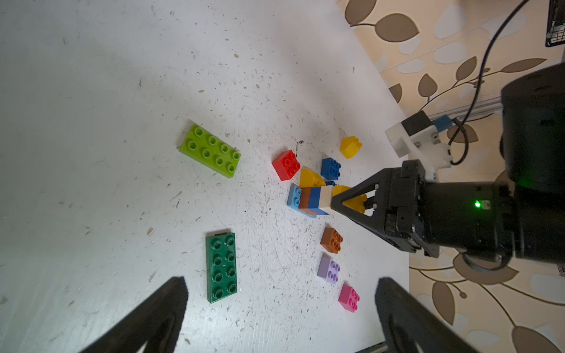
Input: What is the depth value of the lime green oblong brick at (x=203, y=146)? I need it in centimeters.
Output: 21.4 cm.
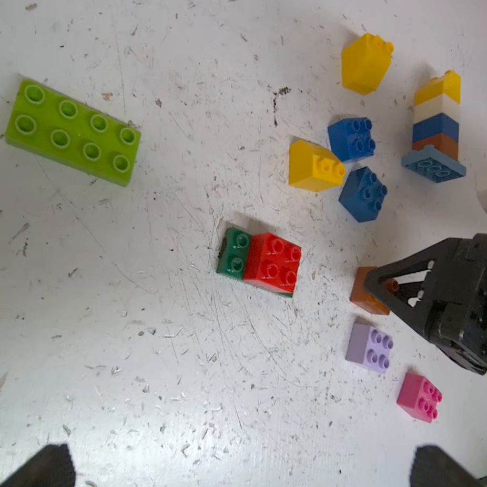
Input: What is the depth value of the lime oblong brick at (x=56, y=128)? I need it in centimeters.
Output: 18.6 cm.
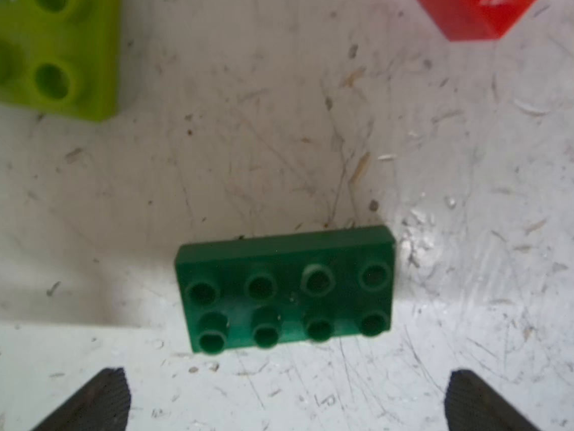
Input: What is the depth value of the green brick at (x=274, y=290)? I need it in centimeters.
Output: 9.5 cm.
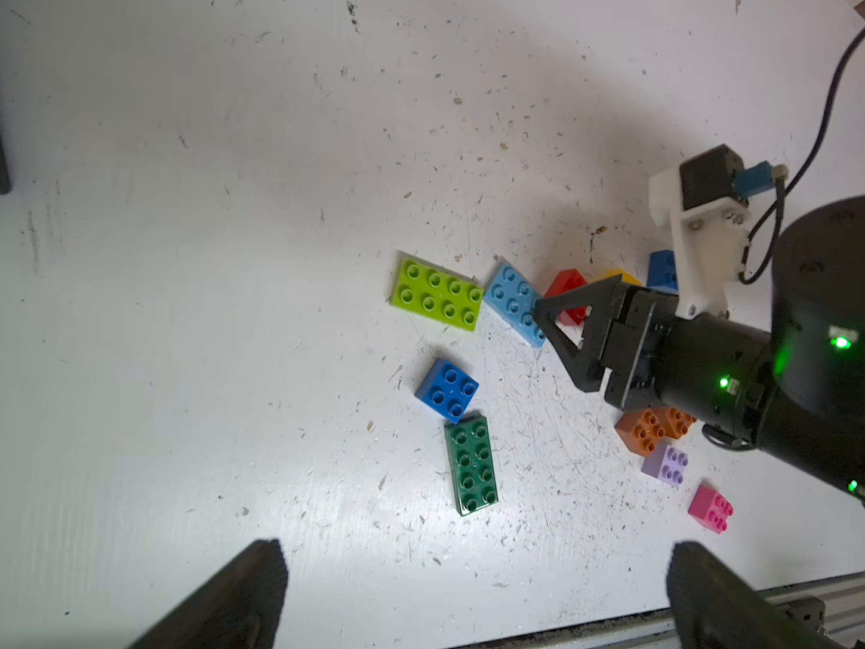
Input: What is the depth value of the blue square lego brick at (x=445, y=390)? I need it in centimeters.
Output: 27.6 cm.
